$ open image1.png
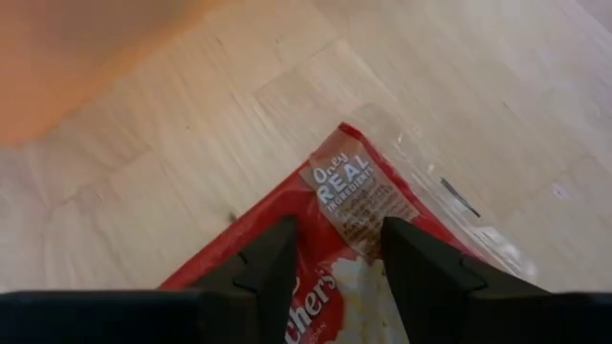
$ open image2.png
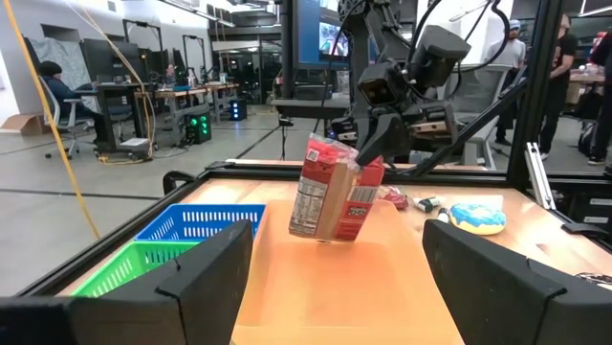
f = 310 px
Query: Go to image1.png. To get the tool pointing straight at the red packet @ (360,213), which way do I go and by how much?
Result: Right: 0.8 cm, then up: 0.4 cm.
